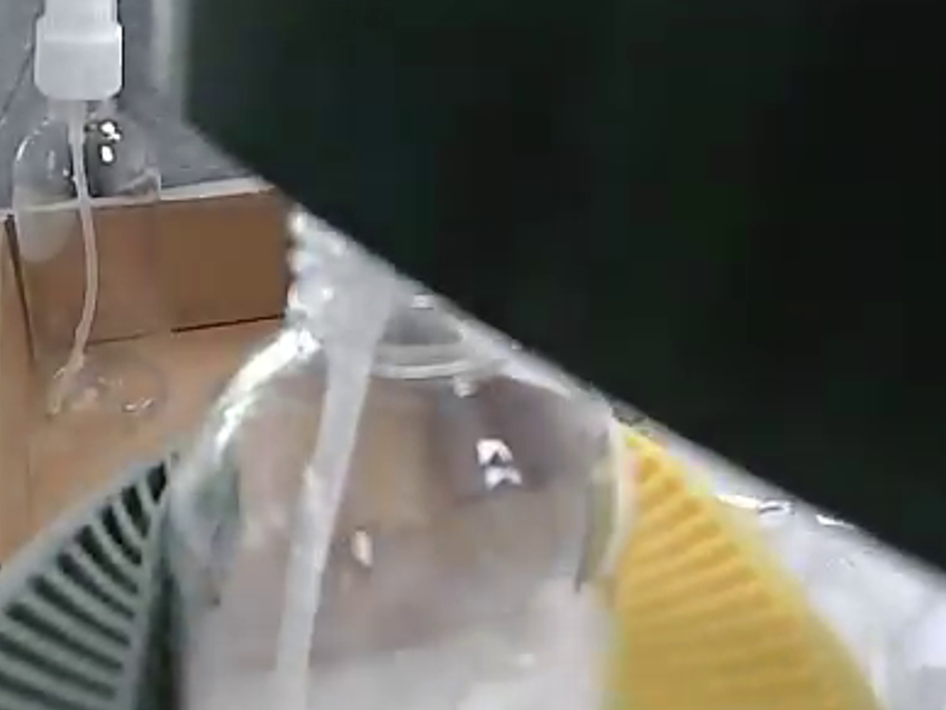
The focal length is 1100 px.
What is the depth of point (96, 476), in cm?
31.2
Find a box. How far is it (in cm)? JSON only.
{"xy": [218, 235], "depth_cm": 36.3}
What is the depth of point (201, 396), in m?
0.342
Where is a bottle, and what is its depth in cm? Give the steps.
Pixel: (81, 159)
Opposite edges: (14, 173), (158, 168)
Size in pixels = √((158 − 14)² + (173 − 168)²) = 144 px
Actual size ≈ 4.0 cm
Depth = focal length × actual size / size in pixels = 1100 × 4.0 / 144 = 30.6 cm
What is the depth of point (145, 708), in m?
0.086
